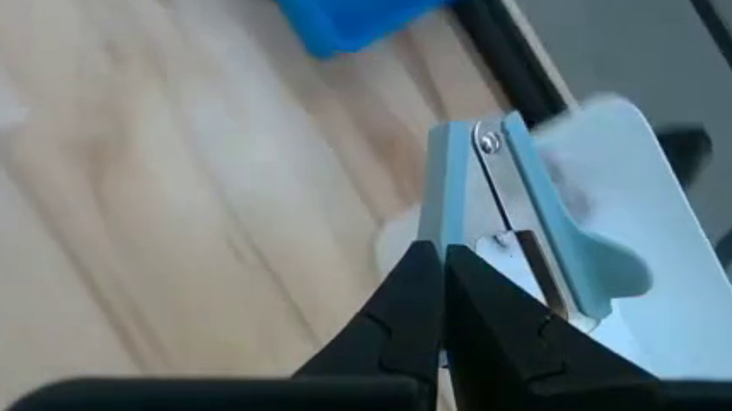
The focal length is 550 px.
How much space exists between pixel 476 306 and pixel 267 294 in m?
0.213

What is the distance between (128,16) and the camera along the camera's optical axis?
272 mm

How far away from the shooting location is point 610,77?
1420mm

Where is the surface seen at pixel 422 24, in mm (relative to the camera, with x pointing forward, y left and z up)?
(323, -34, 108)

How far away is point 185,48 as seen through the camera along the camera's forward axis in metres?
0.279

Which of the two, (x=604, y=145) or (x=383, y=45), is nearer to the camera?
(x=604, y=145)

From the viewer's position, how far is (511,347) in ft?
0.217

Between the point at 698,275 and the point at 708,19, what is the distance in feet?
5.426

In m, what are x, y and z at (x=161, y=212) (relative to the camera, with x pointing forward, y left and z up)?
(0.267, 0.097, -0.003)

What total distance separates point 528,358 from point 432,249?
0.129ft

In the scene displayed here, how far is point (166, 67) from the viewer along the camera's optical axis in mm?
275

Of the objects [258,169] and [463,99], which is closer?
[258,169]

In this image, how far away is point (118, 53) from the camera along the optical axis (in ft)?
0.882

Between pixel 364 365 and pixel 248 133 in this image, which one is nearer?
pixel 364 365

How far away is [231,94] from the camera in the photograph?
0.284 meters

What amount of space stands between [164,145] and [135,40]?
5.5 centimetres

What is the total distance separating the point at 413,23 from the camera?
1.054ft
